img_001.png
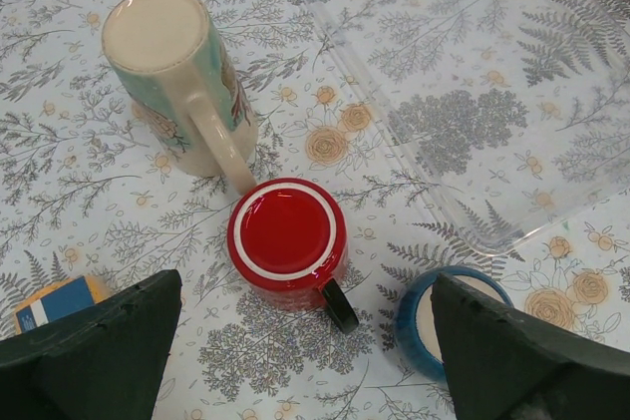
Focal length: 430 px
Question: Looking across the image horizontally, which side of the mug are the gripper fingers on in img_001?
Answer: right

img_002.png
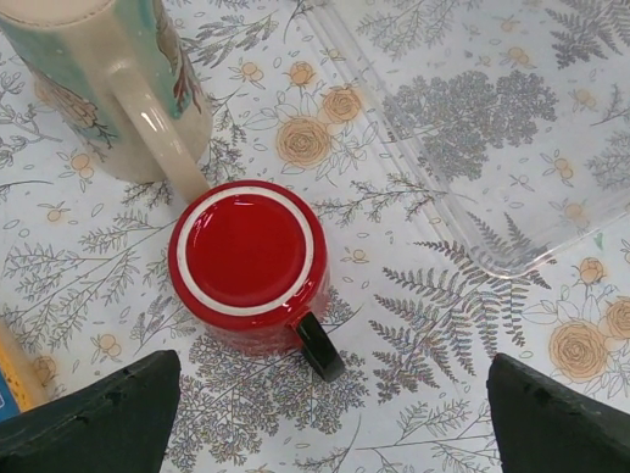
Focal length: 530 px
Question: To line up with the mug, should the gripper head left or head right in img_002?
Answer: left

